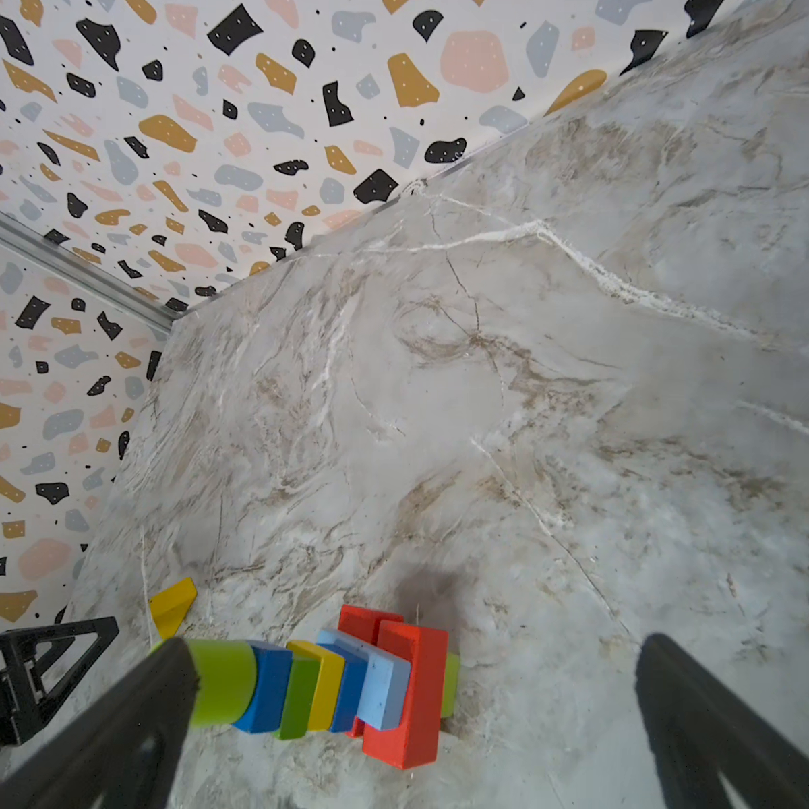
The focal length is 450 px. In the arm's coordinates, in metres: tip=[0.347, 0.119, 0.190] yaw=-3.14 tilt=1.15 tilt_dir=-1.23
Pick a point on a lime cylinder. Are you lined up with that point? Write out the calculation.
Lime cylinder: at (221, 658)
Where the gripper would land if lowered vertically: (637, 687)
Offset right in the image ≈ -0.127 m
Offset up in the image ≈ 0.009 m
Image right, in the arm's axes = (cos(yaw), sin(yaw)) = (cos(-3.14), sin(-3.14)) = (-1.000, -0.002)
Image up, in the arm's axes = (-sin(yaw), cos(yaw)) = (0.002, -1.000)
Move = offset right × image right + offset up × image up = -0.127 × (-1.000, -0.002) + 0.009 × (0.002, -1.000) = (0.127, -0.009) m
Goal = tip + move = (0.347, 0.119) + (0.127, -0.009) = (0.474, 0.110) m
Length of the move = √(0.127² + (-0.009)²) = 0.127 m
Lined up (within 0.02 m)? 0.127 ≥ 0.02, so no
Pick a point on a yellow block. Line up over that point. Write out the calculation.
Yellow block: at (329, 661)
Where the gripper would land if lowered vertically: (637, 687)
Offset right in the image ≈ -0.119 m
Offset up in the image ≈ 0.010 m
Image right, in the arm's axes = (cos(yaw), sin(yaw)) = (cos(-3.14), sin(-3.14)) = (-1.000, -0.002)
Image up, in the arm's axes = (-sin(yaw), cos(yaw)) = (0.002, -1.000)
Move = offset right × image right + offset up × image up = -0.119 × (-1.000, -0.002) + 0.010 × (0.002, -1.000) = (0.119, -0.010) m
Goal = tip + move = (0.347, 0.119) + (0.119, -0.010) = (0.466, 0.109) m
Length of the move = √(0.119² + (-0.010)²) = 0.119 m
Lined up already (within 0.02 m)? 0.119 ≥ 0.02, so no
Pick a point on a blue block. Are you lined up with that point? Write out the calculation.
Blue block: at (261, 720)
Where the gripper would land if lowered vertically: (637, 687)
Offset right in the image ≈ -0.126 m
Offset up in the image ≈ -0.012 m
Image right, in the arm's axes = (cos(yaw), sin(yaw)) = (cos(-3.14), sin(-3.14)) = (-1.000, -0.002)
Image up, in the arm's axes = (-sin(yaw), cos(yaw)) = (0.002, -1.000)
Move = offset right × image right + offset up × image up = -0.126 × (-1.000, -0.002) + (-0.012) × (0.002, -1.000) = (0.126, 0.012) m
Goal = tip + move = (0.347, 0.119) + (0.126, 0.012) = (0.473, 0.131) m
Length of the move = √(0.126² + 0.012²) = 0.127 m
Lined up (within 0.02 m)? 0.127 ≥ 0.02, so no
